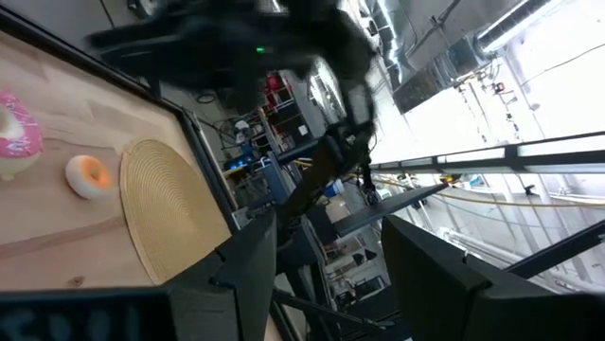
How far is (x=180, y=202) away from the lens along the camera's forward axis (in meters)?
0.536

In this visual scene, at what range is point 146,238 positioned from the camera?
1.297 ft

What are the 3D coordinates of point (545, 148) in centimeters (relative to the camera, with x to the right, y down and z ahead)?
(218.7, -20.0, 270.5)

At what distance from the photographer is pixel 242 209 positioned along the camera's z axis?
804 millimetres

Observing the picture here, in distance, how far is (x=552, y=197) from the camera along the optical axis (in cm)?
298.4

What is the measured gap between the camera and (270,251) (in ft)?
0.284

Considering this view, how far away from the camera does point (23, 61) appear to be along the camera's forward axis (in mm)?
333

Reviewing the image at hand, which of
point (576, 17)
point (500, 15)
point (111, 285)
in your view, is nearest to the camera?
point (111, 285)

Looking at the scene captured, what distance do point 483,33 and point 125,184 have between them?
10.444 ft

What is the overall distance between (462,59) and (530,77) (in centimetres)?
60.2

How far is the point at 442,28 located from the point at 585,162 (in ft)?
6.280

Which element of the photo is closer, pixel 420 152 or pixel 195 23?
pixel 195 23

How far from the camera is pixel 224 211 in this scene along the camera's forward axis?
0.726 metres

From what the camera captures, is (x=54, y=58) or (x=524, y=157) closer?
(x=54, y=58)

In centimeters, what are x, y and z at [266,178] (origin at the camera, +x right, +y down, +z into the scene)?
(-12.4, 2.8, 105.5)

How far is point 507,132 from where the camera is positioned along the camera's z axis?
121.23 inches

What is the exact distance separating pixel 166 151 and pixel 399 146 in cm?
420.5

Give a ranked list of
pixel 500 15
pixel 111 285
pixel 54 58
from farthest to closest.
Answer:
pixel 500 15
pixel 54 58
pixel 111 285

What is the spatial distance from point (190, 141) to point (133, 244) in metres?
0.402

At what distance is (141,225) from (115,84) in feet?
0.858

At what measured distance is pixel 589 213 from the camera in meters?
2.723

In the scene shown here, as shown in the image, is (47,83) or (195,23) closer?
(195,23)

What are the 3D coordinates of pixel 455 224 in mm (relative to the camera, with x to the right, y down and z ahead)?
(2162, 767, 4274)
